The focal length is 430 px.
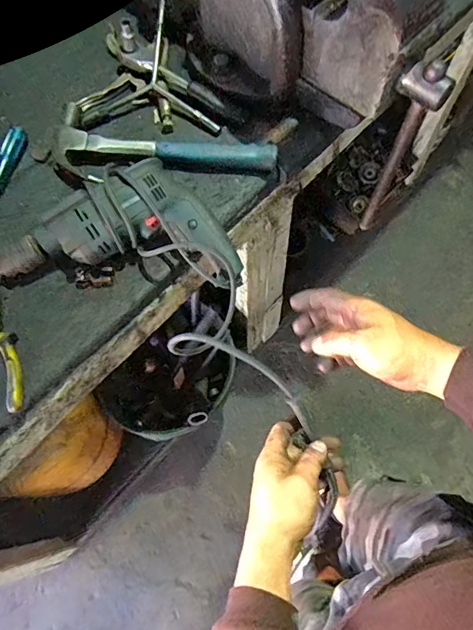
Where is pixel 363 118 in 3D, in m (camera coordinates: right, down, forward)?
(0.172, -0.266, 0.582)

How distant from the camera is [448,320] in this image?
52.63 inches

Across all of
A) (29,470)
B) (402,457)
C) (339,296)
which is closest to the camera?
(339,296)

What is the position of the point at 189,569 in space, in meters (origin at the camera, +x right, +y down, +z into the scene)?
(-0.122, 0.656, 1.108)

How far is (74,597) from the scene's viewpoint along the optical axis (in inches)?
42.25

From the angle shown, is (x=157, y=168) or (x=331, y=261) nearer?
(x=157, y=168)

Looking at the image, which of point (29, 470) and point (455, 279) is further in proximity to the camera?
point (455, 279)

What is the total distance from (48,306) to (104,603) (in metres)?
0.892

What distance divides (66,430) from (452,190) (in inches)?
52.19

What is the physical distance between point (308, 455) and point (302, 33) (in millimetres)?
520

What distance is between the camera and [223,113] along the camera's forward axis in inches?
25.12

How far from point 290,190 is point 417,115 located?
0.204m

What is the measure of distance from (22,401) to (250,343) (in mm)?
717

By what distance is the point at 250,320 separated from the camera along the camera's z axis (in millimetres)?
1017

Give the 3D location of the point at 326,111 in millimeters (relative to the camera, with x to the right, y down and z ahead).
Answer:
(129, -290, 615)

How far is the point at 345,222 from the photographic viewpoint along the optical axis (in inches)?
51.31

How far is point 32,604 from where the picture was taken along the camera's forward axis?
107.7cm

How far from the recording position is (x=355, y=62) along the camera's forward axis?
531 mm

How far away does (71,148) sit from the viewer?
24.04 inches

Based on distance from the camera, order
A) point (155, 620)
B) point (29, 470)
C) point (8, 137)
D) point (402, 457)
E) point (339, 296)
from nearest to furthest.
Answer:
1. point (339, 296)
2. point (8, 137)
3. point (29, 470)
4. point (155, 620)
5. point (402, 457)

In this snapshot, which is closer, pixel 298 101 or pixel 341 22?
pixel 341 22

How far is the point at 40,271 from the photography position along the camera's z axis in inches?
22.19

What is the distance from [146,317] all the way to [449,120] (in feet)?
3.707
